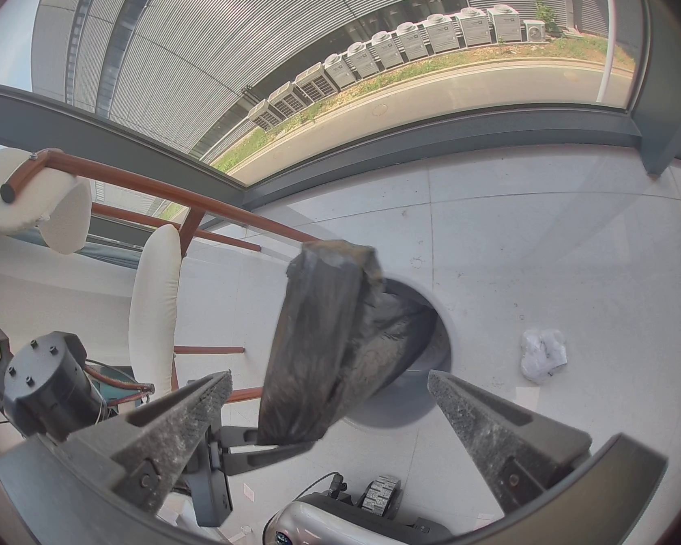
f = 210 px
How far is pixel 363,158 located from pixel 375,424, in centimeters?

63 centimetres

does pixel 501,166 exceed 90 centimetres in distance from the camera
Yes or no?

No

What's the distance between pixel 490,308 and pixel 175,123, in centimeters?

103 centimetres

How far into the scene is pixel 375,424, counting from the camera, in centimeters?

25 centimetres

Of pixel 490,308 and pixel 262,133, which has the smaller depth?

Pixel 490,308

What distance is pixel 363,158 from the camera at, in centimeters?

58 centimetres

